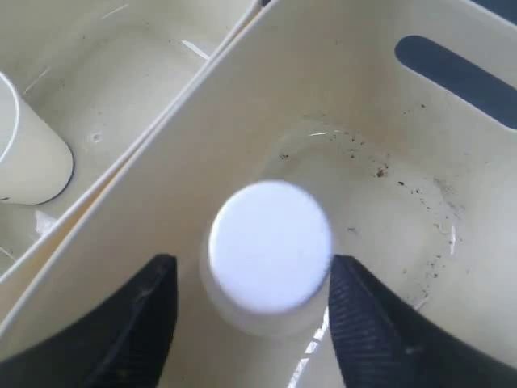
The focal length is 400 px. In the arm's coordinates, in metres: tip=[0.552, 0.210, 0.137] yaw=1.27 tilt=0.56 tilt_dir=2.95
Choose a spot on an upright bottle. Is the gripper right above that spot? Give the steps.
Upright bottle: at (268, 251)
Where the gripper would land: (255, 282)
Error right in the image ~ 0.005 m
Error up in the image ~ 0.009 m
Image right, in the arm's axes = (cos(yaw), sin(yaw)) = (cos(1.27), sin(1.27)) = (0.296, 0.955)
Image up, in the arm's axes = (-sin(yaw), cos(yaw)) = (-0.955, 0.296)
Move = error right * image right + error up * image up = 0.005 * (0.296, 0.955) + 0.009 * (-0.955, 0.296) = (-0.007, 0.007) m
Goal = tip + move = (0.552, 0.210) + (-0.007, 0.007) = (0.545, 0.217) m
Distance to move = sqrt((-0.007)**2 + 0.007**2) = 0.010 m
Lined up (within 0.02 m)? 0.010 < 0.02, so yes
